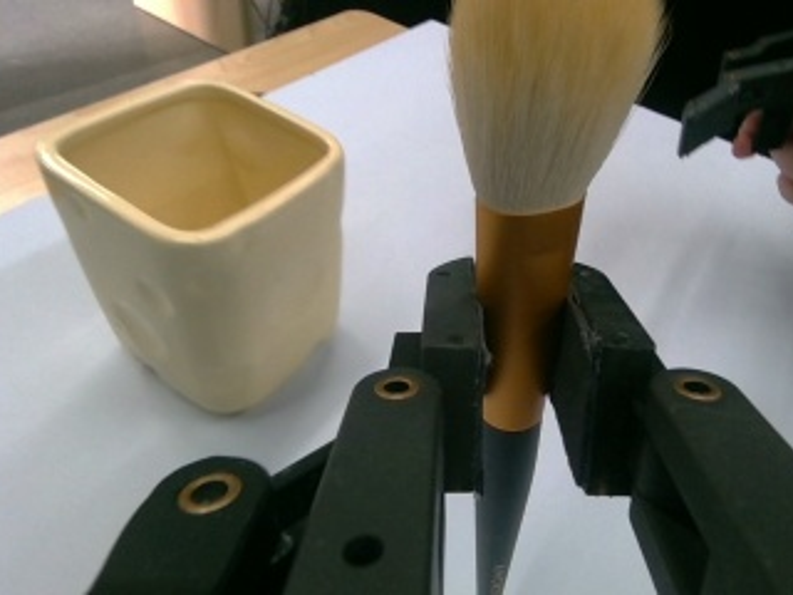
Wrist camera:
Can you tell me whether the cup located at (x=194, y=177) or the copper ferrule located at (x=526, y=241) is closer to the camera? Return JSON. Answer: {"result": "copper ferrule"}
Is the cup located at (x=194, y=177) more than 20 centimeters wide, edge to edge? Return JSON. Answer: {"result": false}
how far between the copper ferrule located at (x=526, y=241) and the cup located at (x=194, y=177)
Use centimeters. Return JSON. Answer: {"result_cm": 21.1}
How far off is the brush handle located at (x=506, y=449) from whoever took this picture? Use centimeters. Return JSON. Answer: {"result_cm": 11.0}
